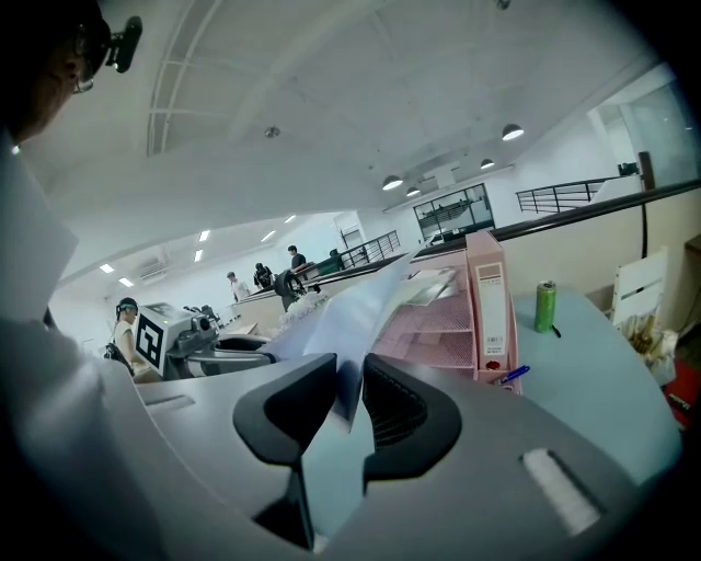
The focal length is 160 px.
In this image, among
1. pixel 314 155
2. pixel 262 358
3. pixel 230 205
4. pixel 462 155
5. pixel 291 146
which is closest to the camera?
pixel 262 358

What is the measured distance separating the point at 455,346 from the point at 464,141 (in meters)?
6.56

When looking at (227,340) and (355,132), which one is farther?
(355,132)

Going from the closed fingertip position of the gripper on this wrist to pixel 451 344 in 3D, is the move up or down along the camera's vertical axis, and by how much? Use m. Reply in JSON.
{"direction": "down", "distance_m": 0.088}

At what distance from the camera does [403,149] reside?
3.85m

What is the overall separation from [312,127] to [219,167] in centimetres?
176.2

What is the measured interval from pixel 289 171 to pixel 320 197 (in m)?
0.96

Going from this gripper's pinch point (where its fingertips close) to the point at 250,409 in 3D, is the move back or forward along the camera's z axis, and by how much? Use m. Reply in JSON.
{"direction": "back", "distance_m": 0.063}

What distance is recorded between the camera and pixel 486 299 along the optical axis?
23.0 centimetres

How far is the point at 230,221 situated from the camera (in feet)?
7.24

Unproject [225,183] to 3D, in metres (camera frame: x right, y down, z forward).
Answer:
(-1.985, -1.420, 2.008)

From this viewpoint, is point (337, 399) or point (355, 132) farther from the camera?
point (355, 132)

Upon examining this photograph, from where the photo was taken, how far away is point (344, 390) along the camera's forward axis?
9.9cm

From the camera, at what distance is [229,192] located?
2.10 m

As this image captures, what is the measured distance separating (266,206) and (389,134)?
3.23m

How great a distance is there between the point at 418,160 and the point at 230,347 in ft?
20.48

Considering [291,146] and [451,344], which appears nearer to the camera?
[451,344]

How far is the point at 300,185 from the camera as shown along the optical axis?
3.11m

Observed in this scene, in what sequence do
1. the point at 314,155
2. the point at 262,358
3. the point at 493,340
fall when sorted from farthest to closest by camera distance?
the point at 314,155 → the point at 493,340 → the point at 262,358

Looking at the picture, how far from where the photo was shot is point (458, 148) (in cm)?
414.8

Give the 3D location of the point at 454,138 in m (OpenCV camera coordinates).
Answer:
(3.056, -4.063, 3.619)

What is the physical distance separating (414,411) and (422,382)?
0.043 feet

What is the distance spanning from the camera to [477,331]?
259 millimetres

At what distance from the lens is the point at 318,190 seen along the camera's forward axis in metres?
3.50

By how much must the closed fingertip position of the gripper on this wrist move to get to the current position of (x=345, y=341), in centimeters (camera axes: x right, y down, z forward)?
(0.2, -0.5, 0.7)

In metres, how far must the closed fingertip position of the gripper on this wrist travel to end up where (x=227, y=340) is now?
0.21

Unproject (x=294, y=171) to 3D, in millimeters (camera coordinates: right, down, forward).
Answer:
(-1155, -2053, 2883)
